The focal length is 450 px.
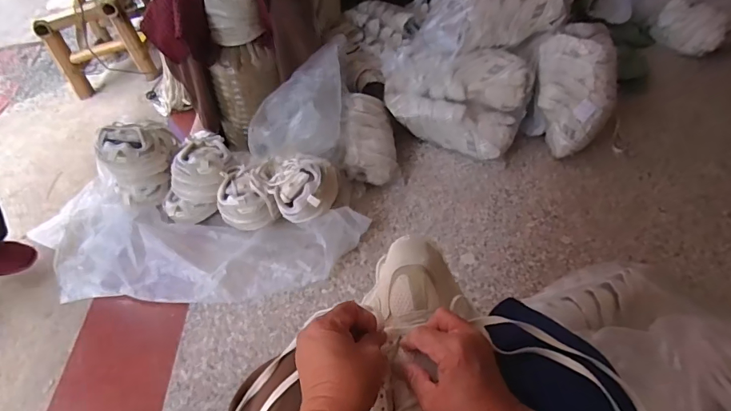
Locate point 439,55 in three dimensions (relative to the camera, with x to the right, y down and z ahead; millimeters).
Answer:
(200, -405, 1204)

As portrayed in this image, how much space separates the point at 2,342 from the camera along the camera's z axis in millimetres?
946

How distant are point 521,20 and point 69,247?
1258 mm

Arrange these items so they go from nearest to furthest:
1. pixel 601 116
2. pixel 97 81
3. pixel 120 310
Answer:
1. pixel 120 310
2. pixel 601 116
3. pixel 97 81

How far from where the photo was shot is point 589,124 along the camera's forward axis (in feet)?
3.882

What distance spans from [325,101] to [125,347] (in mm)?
675

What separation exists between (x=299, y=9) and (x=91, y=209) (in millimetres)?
713

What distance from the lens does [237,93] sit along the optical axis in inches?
43.44

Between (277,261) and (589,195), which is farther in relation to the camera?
(589,195)

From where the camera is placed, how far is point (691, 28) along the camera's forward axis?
63.90 inches

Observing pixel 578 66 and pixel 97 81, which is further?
pixel 97 81

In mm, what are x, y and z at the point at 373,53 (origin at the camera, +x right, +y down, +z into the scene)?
(25, -450, 1319)

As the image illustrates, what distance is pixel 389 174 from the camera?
1166mm

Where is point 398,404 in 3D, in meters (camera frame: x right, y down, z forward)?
(0.029, 0.175, 0.394)

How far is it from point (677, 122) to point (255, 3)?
1.289 m

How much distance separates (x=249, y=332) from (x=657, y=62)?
1590 mm

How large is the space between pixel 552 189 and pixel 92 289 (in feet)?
3.696

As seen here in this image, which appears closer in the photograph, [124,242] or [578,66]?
[124,242]

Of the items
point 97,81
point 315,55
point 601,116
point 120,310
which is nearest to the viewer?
point 120,310

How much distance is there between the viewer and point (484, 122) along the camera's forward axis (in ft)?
3.931

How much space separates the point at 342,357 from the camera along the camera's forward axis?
35.5 centimetres

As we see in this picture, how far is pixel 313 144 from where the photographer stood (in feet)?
3.465

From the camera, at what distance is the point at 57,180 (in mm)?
1275
